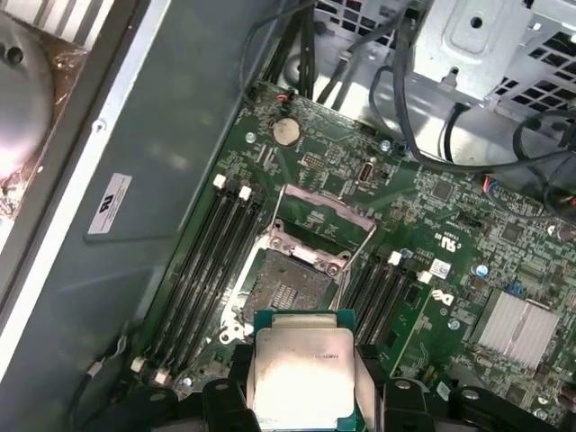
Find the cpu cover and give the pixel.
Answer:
(308,255)

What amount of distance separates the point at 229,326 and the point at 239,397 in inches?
6.60

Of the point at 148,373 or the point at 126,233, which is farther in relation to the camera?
the point at 148,373

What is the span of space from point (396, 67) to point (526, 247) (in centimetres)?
16.6

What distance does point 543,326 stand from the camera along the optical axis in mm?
250

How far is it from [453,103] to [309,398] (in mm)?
238

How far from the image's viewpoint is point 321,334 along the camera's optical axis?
15.6 centimetres

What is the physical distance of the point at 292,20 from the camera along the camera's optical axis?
0.284 metres

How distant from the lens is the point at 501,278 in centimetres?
25.8

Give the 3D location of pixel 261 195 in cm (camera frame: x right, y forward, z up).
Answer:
(-1.7, 25.3, 1.7)

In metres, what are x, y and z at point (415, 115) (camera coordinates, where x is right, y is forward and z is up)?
(0.101, 0.277, 0.081)

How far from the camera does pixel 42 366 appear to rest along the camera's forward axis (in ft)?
0.565

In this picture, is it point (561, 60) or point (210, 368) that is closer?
point (561, 60)

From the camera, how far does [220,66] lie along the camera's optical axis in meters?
0.210

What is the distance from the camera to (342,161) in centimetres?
26.7

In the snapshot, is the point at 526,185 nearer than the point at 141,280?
No

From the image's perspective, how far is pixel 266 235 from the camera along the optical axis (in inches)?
10.41

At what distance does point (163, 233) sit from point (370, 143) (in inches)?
6.37
